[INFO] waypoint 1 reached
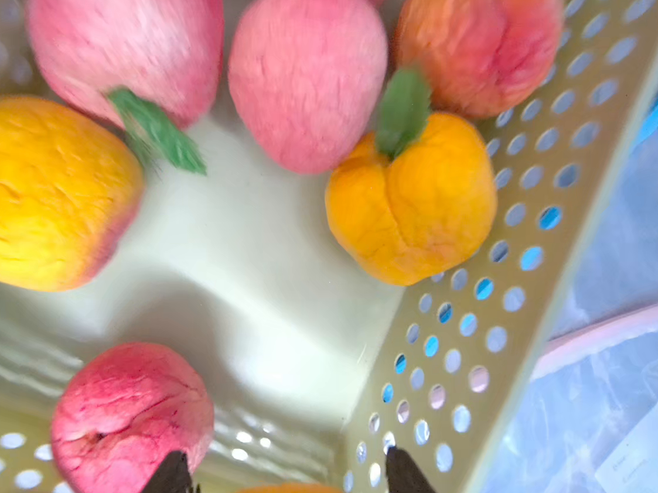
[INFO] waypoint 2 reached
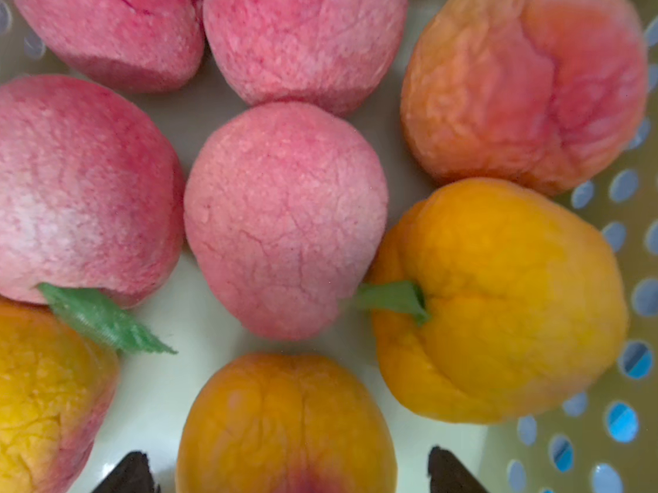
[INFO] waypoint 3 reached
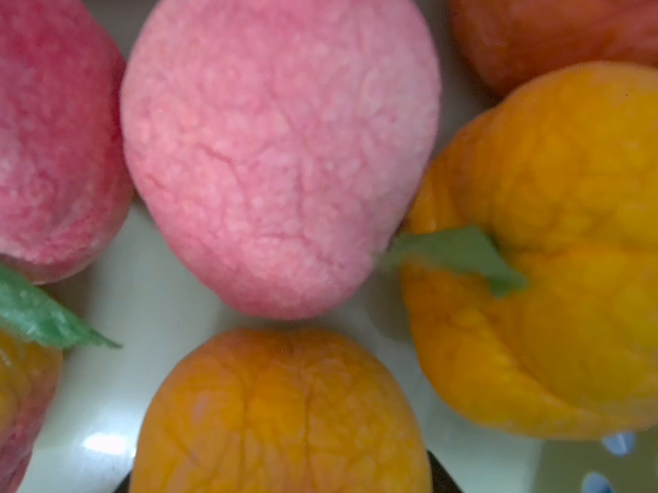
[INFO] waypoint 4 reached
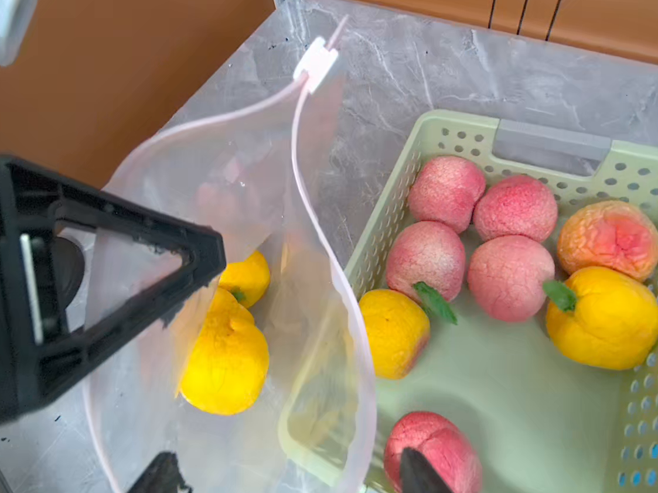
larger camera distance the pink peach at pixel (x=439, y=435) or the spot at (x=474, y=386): The spot at (x=474, y=386).
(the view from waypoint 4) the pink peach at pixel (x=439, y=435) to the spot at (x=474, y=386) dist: 74 millimeters.
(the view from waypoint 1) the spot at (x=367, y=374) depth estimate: 211 millimeters.
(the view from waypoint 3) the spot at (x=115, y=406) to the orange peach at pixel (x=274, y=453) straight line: 75 millimeters.
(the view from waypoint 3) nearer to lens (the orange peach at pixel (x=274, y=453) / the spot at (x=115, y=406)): The orange peach at pixel (x=274, y=453).
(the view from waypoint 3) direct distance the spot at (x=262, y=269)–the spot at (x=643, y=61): 69 millimeters.
